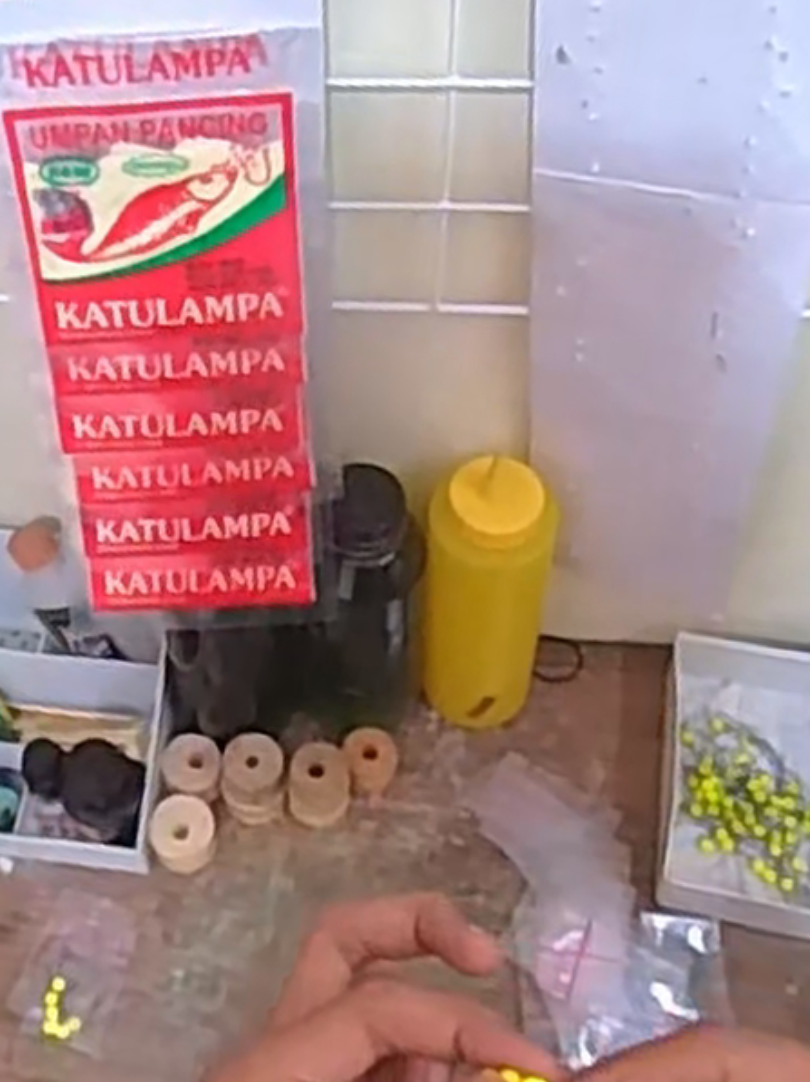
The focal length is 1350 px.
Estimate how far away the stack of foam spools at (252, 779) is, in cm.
71.3
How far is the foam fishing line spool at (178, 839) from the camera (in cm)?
70.9
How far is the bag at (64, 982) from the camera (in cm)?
67.9
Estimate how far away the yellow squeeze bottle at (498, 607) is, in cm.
68.8
